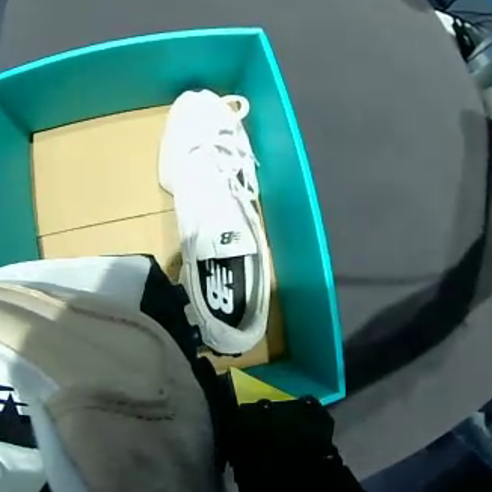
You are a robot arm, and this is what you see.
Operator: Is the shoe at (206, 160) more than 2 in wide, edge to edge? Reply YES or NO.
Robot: YES
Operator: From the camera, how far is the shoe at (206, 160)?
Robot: I'd estimate 304 mm.
